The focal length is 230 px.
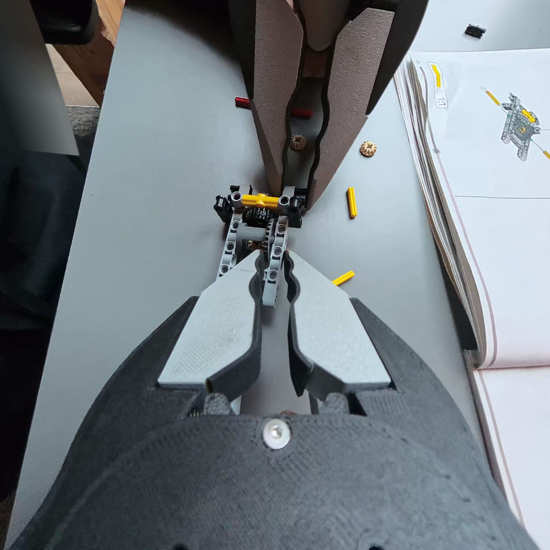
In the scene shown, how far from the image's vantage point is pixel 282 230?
0.154 m

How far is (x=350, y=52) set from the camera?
0.117 m

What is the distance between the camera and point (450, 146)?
0.595 ft

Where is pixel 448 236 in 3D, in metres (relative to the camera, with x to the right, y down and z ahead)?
(0.125, -0.028, 0.166)

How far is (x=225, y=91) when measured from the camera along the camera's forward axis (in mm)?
193

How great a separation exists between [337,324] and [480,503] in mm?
49

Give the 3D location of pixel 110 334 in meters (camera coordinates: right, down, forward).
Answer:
(-0.108, 0.039, 0.152)

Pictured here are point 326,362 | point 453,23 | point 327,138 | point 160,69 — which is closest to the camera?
point 326,362

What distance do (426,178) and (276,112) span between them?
5.05 inches

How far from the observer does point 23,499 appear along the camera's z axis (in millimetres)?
131

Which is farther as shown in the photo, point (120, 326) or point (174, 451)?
point (120, 326)

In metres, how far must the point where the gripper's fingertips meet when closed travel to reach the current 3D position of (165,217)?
0.087

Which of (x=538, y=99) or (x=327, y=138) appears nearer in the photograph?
(x=327, y=138)

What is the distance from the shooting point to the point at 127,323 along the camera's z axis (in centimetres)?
15.4

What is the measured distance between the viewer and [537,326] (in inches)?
5.80

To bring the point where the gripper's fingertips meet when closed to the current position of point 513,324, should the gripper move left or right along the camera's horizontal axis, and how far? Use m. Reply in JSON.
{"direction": "right", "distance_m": 0.150}

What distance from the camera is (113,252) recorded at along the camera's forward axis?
163 mm

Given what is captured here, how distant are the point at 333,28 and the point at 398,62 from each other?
1.75 inches

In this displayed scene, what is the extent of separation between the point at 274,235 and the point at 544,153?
0.772 ft

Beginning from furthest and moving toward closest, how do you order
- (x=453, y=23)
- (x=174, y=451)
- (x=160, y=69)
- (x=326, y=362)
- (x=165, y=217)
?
(x=453, y=23), (x=160, y=69), (x=165, y=217), (x=326, y=362), (x=174, y=451)

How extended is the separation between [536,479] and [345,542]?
0.197 m

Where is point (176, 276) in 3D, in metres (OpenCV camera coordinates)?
(-0.069, 0.001, 0.161)

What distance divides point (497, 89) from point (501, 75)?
0.058 feet

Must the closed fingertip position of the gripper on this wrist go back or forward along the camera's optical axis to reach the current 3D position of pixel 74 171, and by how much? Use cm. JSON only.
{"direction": "forward", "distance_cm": 5.7}

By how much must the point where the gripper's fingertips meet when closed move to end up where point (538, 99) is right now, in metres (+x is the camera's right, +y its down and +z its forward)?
(0.231, -0.139, 0.049)

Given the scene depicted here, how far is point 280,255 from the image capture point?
0.144 metres

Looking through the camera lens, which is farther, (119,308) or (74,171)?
(74,171)
